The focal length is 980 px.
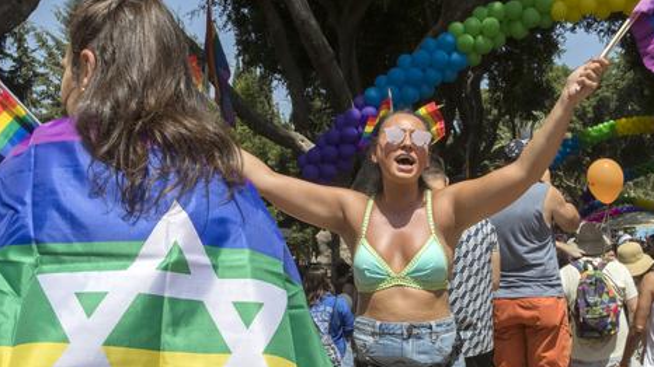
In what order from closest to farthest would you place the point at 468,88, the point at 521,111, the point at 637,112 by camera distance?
the point at 468,88 → the point at 521,111 → the point at 637,112

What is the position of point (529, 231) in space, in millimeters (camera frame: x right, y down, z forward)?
(1193, 285, 5722)

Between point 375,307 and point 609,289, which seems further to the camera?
point 609,289

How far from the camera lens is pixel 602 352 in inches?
239

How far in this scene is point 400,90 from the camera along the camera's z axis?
11290 millimetres

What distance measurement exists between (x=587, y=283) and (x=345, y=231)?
8.77 feet

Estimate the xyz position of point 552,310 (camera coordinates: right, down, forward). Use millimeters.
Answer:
(1309, 738, 5642)

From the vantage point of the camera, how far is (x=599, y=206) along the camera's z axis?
24641 millimetres

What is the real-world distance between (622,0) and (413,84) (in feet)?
8.38

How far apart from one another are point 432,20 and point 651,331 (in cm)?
1162

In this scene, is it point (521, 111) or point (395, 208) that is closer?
point (395, 208)

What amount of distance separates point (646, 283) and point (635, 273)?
7.07 feet

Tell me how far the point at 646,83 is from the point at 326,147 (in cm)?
1347

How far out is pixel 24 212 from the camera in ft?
6.46

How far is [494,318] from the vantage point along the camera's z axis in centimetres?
579

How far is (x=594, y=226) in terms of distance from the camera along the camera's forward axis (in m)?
6.86

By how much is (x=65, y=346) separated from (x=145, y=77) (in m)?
0.59

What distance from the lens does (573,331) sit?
618 centimetres

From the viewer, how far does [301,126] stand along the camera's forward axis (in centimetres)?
1485

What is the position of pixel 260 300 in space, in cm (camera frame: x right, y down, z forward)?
(-14, 25, 206)

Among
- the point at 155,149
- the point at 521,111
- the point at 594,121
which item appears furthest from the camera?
the point at 594,121

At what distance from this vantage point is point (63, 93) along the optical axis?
7.29 feet

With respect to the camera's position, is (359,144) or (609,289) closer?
(609,289)
